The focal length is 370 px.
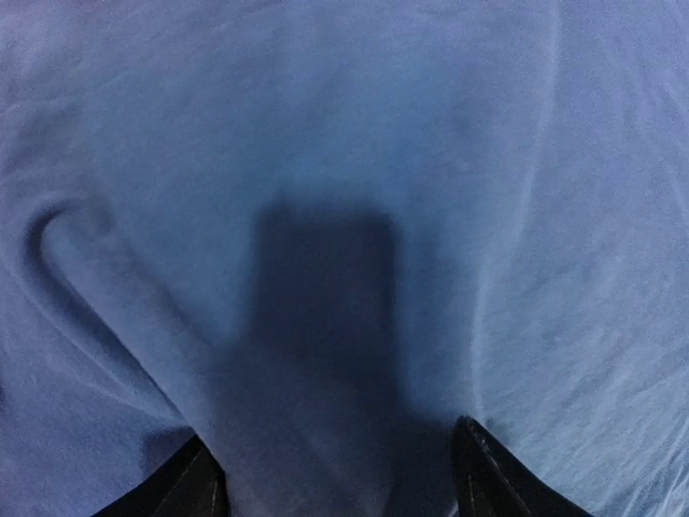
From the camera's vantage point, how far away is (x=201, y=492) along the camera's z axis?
69 mm

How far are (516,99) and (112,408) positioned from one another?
5.89 inches

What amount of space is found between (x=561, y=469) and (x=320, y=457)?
8.8 cm

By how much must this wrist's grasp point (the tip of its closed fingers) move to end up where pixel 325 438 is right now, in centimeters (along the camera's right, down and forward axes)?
(-0.5, -0.3, -0.4)

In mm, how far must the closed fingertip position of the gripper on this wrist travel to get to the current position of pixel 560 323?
73

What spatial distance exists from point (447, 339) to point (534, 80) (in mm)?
83

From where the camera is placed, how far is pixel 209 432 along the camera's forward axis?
81 millimetres

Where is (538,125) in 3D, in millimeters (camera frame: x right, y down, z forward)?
(60, -38, 95)

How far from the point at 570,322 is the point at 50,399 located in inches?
6.48

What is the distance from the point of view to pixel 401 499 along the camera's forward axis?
8.9 cm

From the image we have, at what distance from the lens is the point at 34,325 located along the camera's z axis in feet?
0.27

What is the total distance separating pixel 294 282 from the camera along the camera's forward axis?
0.09m

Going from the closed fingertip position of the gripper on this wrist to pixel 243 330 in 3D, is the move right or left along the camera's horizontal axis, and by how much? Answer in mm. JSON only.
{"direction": "left", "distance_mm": 25}

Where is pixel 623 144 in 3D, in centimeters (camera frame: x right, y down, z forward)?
(9.9, -3.8, 9.8)

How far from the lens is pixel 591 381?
3.89 inches

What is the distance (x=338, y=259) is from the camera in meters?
0.09

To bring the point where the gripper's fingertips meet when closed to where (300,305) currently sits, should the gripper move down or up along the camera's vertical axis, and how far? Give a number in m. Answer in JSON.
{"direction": "up", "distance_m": 0.039}

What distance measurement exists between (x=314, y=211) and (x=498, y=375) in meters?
0.07

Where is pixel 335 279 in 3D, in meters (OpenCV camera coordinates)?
(-0.002, 0.007, 0.091)

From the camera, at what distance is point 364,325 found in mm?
91

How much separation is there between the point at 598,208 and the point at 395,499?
10.9 cm

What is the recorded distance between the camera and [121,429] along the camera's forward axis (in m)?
0.09
